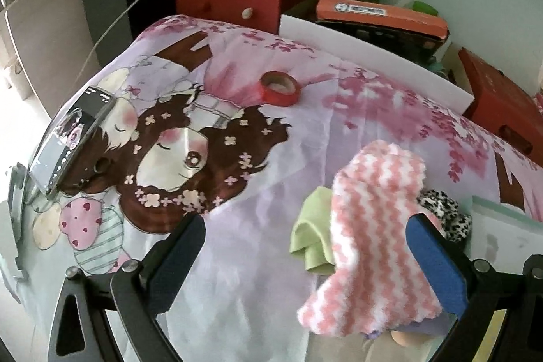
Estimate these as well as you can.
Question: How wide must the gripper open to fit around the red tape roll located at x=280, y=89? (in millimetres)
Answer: 54 mm

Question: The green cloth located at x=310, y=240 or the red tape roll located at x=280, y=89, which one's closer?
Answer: the green cloth

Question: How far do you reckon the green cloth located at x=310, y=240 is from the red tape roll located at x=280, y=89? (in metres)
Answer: 0.204 m

